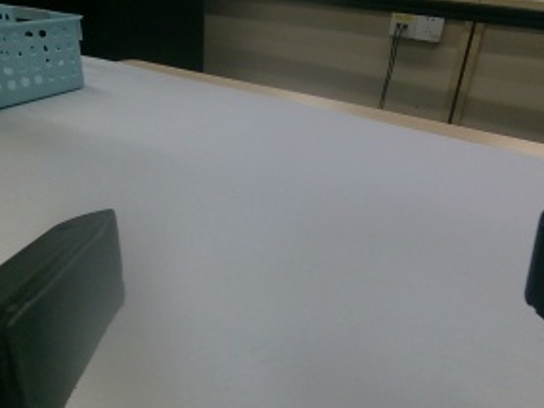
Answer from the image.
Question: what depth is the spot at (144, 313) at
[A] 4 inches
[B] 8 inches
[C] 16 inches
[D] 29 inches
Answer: [B] 8 inches

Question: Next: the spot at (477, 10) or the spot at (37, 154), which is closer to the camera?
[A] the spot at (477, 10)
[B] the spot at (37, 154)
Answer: [B] the spot at (37, 154)

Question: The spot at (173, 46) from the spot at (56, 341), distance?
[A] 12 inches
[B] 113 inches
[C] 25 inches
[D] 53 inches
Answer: [D] 53 inches

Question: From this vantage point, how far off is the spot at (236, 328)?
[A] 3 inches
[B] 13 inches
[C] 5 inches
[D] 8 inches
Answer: [D] 8 inches

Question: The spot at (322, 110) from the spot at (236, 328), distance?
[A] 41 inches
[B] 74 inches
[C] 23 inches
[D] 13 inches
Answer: [D] 13 inches

